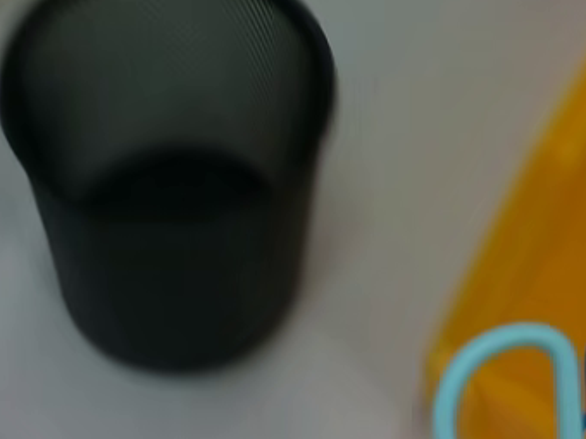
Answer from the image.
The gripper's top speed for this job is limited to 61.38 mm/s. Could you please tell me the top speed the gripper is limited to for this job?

The gripper's top speed is limited to 61.38 mm/s.

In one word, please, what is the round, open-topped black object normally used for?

Storage

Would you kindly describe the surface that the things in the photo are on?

A plain, pale grey surface

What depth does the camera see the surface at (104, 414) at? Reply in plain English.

From where the picture was taken, the surface at (104, 414) is about 0.329 m away.

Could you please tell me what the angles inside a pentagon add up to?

540 degrees

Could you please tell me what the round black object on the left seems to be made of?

Black metal mesh

